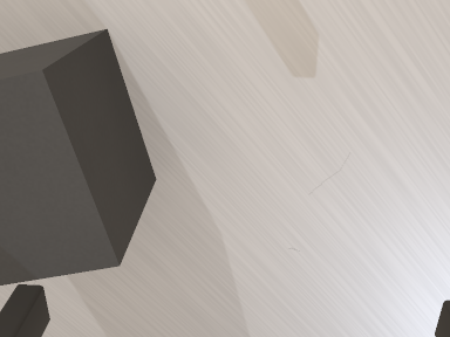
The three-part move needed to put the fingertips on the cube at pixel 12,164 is 4.3 centimeters to the left, 3.4 centimeters up and 0.1 centimeters forward.
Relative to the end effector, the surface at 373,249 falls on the right.
